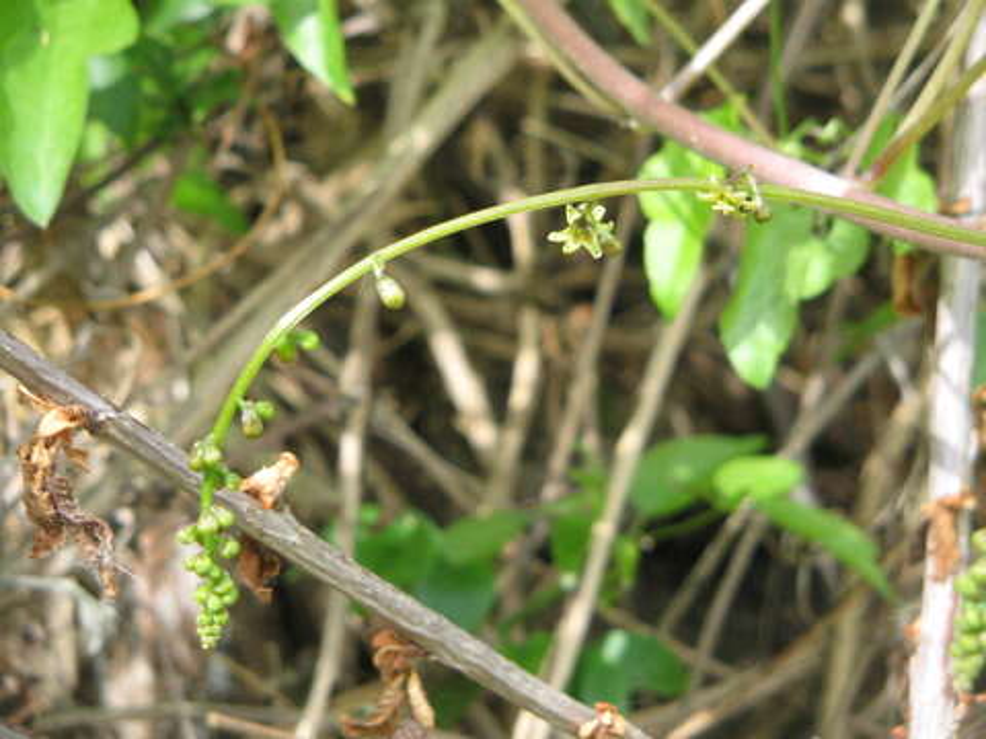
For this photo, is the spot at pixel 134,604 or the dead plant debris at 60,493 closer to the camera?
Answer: dead plant debris at 60,493
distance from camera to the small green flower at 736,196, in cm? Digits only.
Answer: 17.2
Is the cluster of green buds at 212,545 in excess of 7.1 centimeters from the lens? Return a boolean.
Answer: True
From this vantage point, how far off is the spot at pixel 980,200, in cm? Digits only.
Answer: 22.2
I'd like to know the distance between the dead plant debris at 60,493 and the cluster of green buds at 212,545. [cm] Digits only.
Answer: 1.7
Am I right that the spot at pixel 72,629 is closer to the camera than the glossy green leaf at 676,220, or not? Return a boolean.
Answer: False
